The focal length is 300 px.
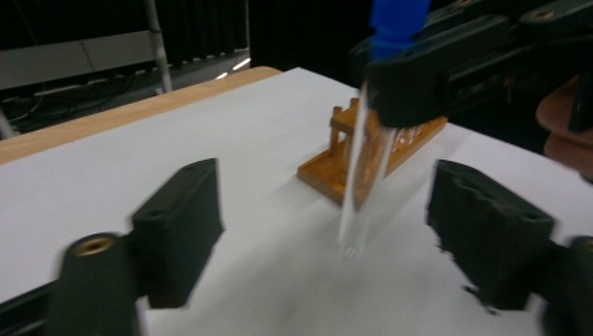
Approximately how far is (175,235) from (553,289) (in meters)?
0.083

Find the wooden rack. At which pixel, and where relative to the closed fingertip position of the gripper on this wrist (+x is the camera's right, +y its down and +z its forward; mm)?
[336, 164], offset (33, -12, 212)

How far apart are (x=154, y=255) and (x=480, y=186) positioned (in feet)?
0.274

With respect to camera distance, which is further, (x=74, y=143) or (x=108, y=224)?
(x=74, y=143)

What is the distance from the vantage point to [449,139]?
41.3 cm

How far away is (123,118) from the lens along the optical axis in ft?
1.456

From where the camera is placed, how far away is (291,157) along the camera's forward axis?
35.7 cm

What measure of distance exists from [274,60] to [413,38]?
140.5 cm

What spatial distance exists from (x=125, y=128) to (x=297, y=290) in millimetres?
308

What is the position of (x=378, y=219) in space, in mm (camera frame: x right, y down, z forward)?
(77, 47, 285)

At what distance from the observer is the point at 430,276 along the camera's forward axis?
0.785 feet

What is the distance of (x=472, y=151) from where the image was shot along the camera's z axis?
15.39 inches

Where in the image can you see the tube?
(364, 174)

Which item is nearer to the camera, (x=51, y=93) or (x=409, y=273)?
(x=409, y=273)

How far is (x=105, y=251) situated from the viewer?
65 mm

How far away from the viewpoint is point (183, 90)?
535 millimetres

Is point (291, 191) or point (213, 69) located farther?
point (213, 69)

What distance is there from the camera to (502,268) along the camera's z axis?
69mm

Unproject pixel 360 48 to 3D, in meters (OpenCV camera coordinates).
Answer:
(0.022, -0.042, 0.105)
